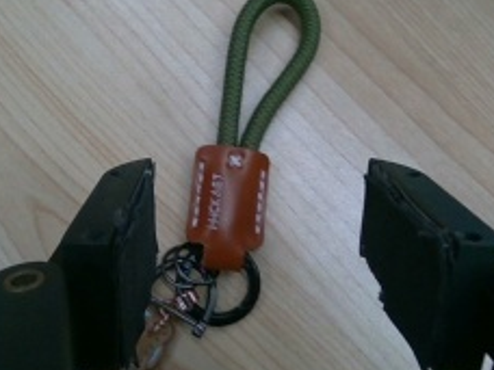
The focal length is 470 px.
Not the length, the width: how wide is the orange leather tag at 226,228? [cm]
2.3 cm
